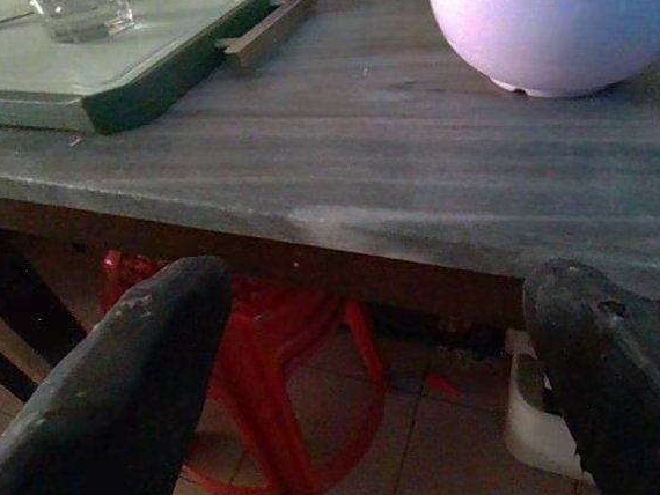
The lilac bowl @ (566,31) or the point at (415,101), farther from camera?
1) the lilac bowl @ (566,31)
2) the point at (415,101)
2
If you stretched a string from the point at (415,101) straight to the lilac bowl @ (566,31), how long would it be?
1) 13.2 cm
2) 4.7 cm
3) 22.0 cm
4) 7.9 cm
4
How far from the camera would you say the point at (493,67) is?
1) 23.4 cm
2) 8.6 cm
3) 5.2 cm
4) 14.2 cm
1
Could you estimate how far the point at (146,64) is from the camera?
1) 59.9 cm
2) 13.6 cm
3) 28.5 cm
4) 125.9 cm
3
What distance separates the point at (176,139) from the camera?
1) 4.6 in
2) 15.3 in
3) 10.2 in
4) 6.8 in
3
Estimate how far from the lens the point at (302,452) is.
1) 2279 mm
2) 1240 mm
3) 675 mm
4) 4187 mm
3
